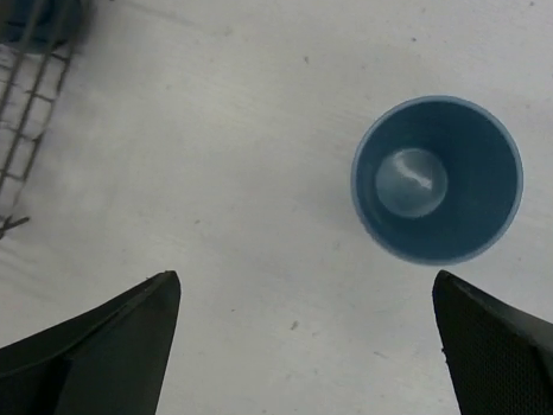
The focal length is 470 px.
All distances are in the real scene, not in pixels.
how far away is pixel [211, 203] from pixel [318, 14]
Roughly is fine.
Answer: Somewhere around 149 millimetres.
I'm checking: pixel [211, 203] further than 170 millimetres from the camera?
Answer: Yep
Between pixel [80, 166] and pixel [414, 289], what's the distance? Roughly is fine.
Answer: Best guess: 255 millimetres.
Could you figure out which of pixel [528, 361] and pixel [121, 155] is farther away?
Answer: It's pixel [121, 155].
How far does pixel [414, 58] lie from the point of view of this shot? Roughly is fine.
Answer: 307 millimetres.
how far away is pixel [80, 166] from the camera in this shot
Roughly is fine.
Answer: 349 millimetres from the camera.
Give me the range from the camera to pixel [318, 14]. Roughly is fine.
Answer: It's 316 millimetres away.
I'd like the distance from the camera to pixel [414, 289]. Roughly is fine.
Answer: Depth: 314 millimetres.
